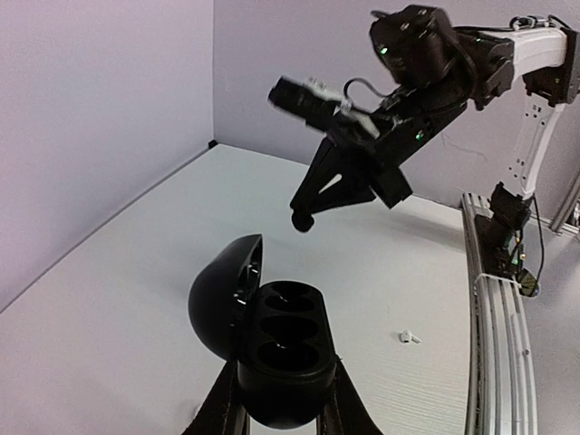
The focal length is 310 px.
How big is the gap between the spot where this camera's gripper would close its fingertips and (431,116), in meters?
0.248

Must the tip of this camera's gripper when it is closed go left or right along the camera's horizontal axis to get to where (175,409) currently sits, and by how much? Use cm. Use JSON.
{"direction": "left", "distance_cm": 12.6}

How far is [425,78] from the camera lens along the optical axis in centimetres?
22.6

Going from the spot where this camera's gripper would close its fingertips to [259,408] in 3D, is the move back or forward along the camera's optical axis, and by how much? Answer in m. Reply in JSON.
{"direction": "back", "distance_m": 0.028}

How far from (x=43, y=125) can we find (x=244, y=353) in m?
0.534

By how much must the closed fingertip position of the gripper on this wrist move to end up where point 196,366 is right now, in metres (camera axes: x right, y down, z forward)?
(-0.109, 0.146, 0.261)

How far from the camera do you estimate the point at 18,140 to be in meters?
0.356

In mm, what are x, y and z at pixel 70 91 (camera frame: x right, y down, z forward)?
(-366, -208, 423)

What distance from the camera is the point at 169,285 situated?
461 millimetres

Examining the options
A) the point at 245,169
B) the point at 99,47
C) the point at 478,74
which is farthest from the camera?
the point at 245,169

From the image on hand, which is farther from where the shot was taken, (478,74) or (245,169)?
(245,169)

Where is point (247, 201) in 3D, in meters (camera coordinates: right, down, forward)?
(-0.071, -0.022, 0.662)

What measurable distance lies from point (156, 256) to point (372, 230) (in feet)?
1.373

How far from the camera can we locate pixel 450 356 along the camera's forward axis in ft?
1.225

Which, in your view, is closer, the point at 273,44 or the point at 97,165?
the point at 97,165

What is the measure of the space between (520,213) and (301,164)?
55.0 cm

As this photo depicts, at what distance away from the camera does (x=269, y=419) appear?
0.065 meters

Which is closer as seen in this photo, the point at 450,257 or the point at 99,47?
the point at 99,47

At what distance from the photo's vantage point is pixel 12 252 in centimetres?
38.7

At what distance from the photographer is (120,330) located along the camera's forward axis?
38.2 centimetres

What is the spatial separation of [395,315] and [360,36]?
596mm

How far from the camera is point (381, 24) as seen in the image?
21.7cm

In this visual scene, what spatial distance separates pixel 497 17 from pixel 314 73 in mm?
471

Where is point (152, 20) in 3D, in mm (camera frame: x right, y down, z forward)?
(-275, -409, 535)

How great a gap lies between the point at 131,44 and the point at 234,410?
65.9cm

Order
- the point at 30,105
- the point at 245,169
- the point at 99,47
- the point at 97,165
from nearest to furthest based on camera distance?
the point at 30,105 → the point at 99,47 → the point at 97,165 → the point at 245,169

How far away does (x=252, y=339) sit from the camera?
75mm
